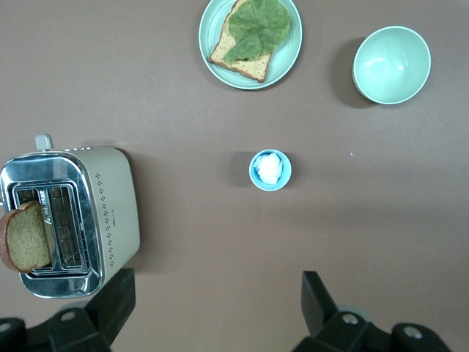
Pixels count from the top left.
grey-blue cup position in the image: column 270, row 171
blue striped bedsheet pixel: blue striped bedsheet not found
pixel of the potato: not in this picture
